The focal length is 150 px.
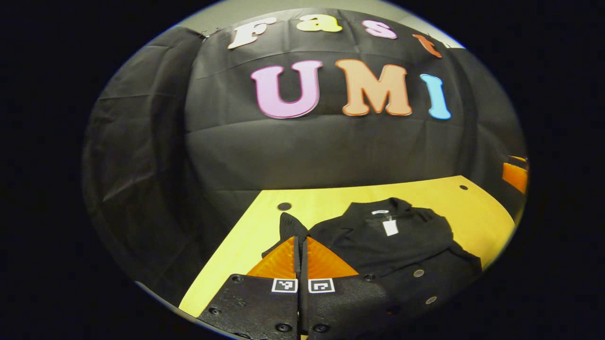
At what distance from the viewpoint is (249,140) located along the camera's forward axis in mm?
587

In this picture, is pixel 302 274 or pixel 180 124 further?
pixel 180 124

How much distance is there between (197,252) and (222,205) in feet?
1.104

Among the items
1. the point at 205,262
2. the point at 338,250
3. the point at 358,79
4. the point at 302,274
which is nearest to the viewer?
the point at 302,274

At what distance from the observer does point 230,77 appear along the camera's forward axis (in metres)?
0.504

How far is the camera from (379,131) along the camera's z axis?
524 mm

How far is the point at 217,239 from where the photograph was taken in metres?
0.678

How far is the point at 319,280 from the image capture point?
0.061 m

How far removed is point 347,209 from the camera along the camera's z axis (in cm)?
42.7

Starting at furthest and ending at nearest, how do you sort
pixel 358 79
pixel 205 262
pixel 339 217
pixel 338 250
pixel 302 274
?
pixel 205 262 → pixel 358 79 → pixel 339 217 → pixel 338 250 → pixel 302 274

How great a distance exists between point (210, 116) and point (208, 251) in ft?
2.604

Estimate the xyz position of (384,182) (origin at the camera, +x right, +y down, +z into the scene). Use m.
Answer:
(0.369, 0.055, 0.602)

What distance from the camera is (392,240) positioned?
0.259 meters

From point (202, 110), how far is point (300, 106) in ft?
1.608

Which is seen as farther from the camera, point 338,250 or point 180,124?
point 180,124

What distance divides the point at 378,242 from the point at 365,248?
0.036m

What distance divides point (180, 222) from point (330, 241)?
0.627 meters

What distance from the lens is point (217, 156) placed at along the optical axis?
0.615 meters

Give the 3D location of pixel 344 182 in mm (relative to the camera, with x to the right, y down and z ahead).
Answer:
(179, 55, 620)

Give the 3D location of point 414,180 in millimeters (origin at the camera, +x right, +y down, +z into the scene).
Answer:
(547, 47, 583)

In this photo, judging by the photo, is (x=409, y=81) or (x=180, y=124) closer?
(x=409, y=81)

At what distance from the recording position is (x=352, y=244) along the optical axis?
28.2 centimetres
